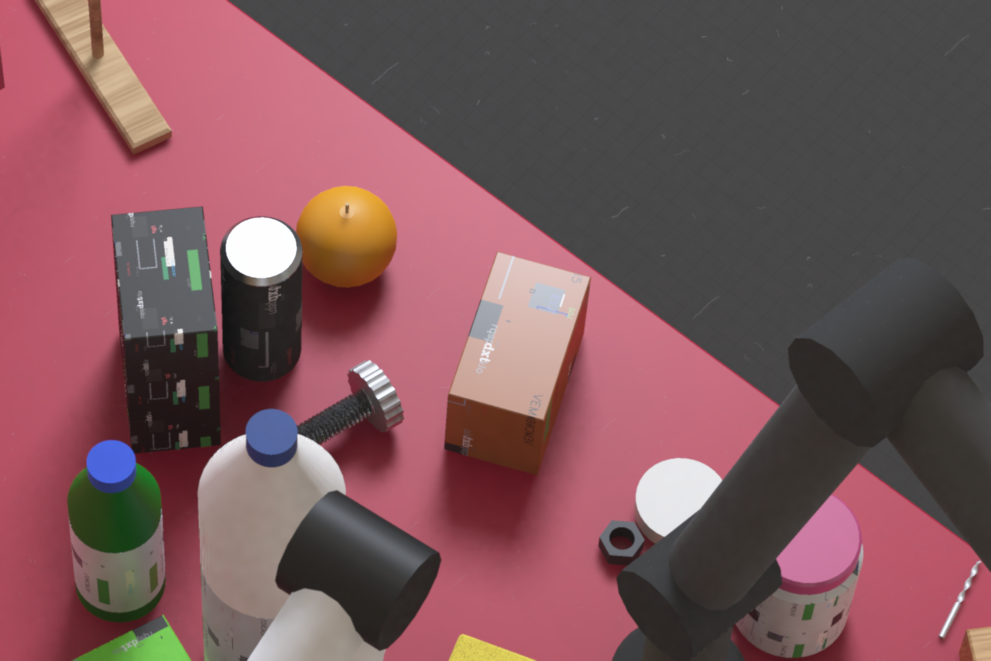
I need the actual distance from the nut at column 625, row 532 to the can at column 261, row 298, not the on-screen one. [feet] Leave out the unit.
Answer:
0.9
Depth of the bottle at column 254, row 527 from the viewer? [feet] Leave out the unit.
Answer:
7.7
depth check: the can at column 261, row 298 beyond pixel column 696, row 120? Write 1 for yes and 0 for no.
Answer:
0
In this picture, how far from the camera is the box at column 167, row 329? [feet] Leave out the unit.
Answer:
8.3
Can you tell how far the nut at column 625, row 532 is from the camera? [feet] Leave out the unit.
Answer:
8.6
Find the distance between the bottle at column 254, row 527 and pixel column 585, row 248. [feet] Leave out the unit.
Answer:
3.8
Please report the distance between the lens and pixel column 585, row 248. [feet] Leave out the unit.
Answer:
11.4
